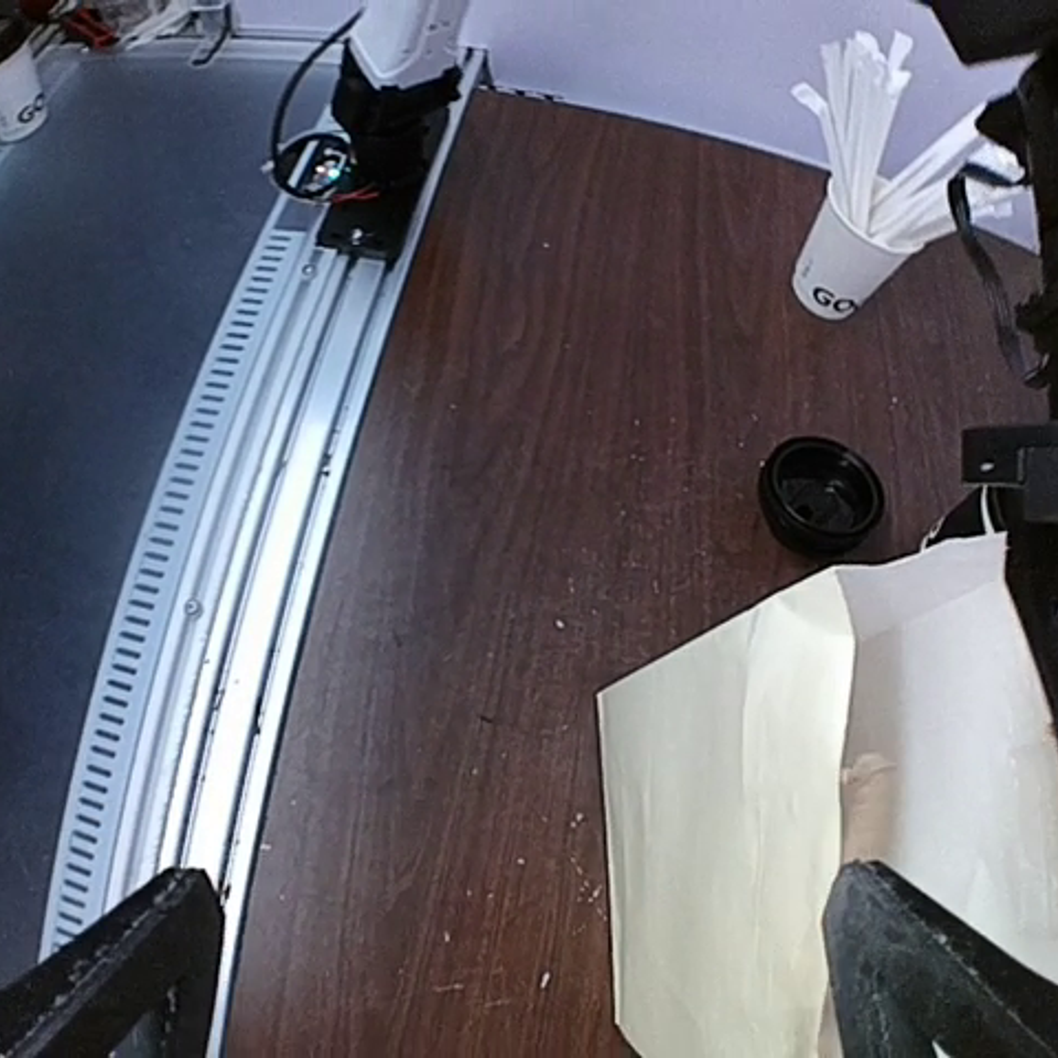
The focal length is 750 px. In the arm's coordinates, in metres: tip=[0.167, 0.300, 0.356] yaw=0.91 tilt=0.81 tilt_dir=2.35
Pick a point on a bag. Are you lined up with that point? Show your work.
Bag: at (787, 772)
Going straight down, the gripper lands at: (449, 841)
Error right in the picture ≈ 0.093 m
Error up in the picture ≈ 0.023 m
Picture right, in the arm's axes = (cos(yaw), sin(yaw)) = (cos(0.91), sin(0.91)) = (0.614, 0.790)
Picture up, in the arm's axes = (-sin(yaw), cos(yaw)) = (-0.790, 0.614)
Move = error right × picture right + error up × picture up = 0.093 × (0.614, 0.790) + 0.023 × (-0.790, 0.614) = (0.039, 0.088) m
New position = tip + move = (0.167, 0.300) + (0.039, 0.088) = (0.206, 0.388) m
Length of the move = √(0.039² + 0.088²) = 0.096 m
Lined up (within 0.02 m)? 0.096 ≥ 0.02, so no
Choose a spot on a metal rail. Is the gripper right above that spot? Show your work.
Metal rail: at (236, 596)
Going straight down, the gripper lands at: (449, 841)
Error right in the picture ≈ -0.137 m
Error up in the picture ≈ 0.148 m
Picture right, in the arm's axes = (cos(yaw), sin(yaw)) = (cos(0.91), sin(0.91)) = (0.614, 0.790)
Picture up, in the arm's axes = (-sin(yaw), cos(yaw)) = (-0.790, 0.614)
Move = error right × picture right + error up × picture up = -0.137 × (0.614, 0.790) + 0.148 × (-0.790, 0.614) = (-0.201, -0.017) m
New position = tip + move = (0.167, 0.300) + (-0.201, -0.017) = (-0.034, 0.283) m
Length of the move = √((-0.201)² + (-0.017)²) = 0.202 m
Lined up (within 0.02 m)? 0.202 ≥ 0.02, so no
